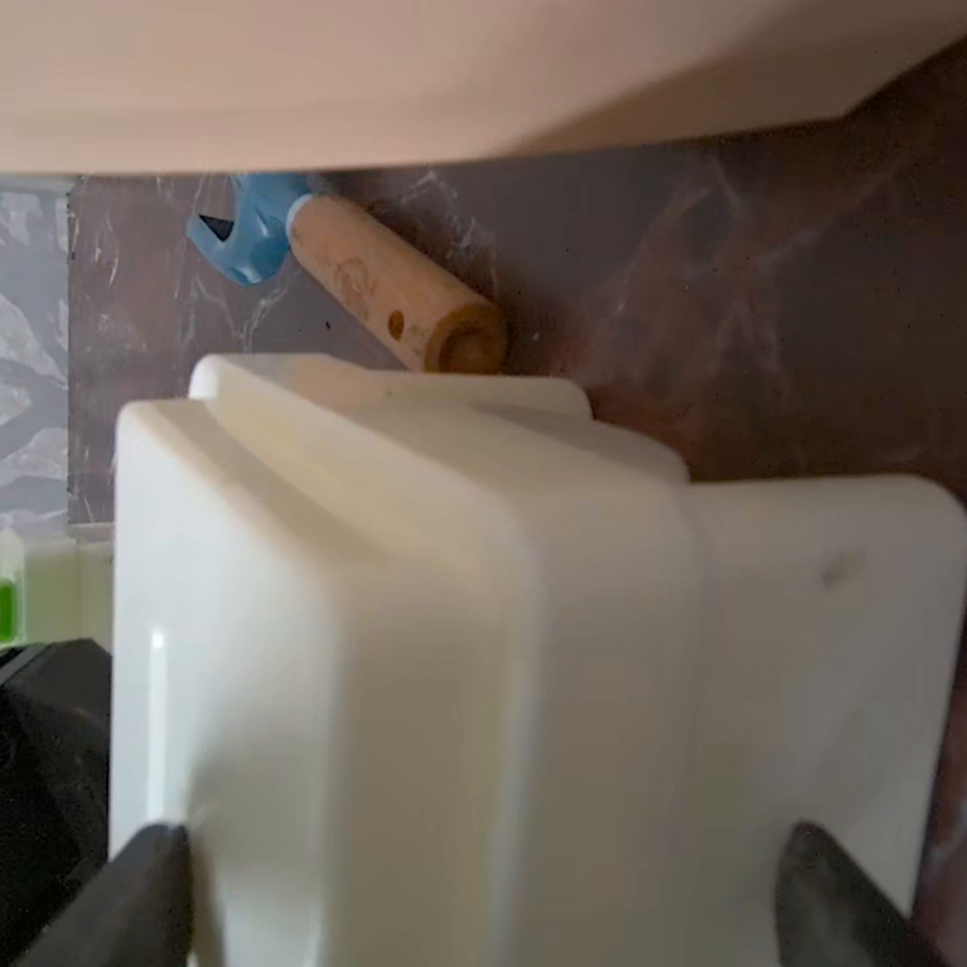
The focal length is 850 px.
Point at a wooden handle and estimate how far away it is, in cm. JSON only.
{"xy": [436, 323], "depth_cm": 18.6}
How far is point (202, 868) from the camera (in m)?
0.095
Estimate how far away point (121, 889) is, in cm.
8.2
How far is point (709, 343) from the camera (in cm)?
14.8
